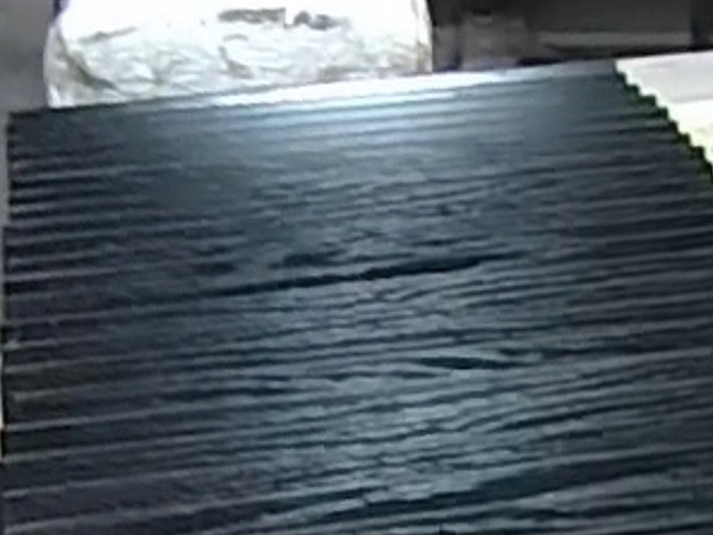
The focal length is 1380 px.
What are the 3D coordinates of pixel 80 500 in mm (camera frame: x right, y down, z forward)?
(-111, 94, 571)

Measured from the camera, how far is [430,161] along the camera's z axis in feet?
2.663

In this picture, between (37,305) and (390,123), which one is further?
(390,123)

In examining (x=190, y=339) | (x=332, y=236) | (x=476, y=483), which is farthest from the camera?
(x=332, y=236)

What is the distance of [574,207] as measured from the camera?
0.750 m

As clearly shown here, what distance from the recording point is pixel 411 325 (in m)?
0.667

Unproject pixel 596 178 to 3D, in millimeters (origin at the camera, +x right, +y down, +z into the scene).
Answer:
(137, -51, 776)

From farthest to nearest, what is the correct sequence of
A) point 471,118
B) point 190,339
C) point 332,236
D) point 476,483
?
point 471,118, point 332,236, point 190,339, point 476,483

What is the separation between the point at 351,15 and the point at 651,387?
40.7 centimetres

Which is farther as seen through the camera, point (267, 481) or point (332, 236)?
point (332, 236)

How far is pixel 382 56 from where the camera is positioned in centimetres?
93.4

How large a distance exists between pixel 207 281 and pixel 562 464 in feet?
0.762

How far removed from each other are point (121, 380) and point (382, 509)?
15.4cm

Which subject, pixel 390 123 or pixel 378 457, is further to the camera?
pixel 390 123

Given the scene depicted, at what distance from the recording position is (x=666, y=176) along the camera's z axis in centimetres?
76.4

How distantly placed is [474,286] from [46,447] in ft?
0.732

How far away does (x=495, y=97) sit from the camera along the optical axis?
88.7 cm

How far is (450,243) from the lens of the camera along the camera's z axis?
2.397 feet

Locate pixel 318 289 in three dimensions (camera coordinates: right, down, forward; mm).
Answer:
(-19, 11, 701)

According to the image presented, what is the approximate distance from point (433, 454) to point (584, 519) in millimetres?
73

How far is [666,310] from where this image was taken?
0.656 m

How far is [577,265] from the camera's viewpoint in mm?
698

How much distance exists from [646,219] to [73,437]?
31.9 cm
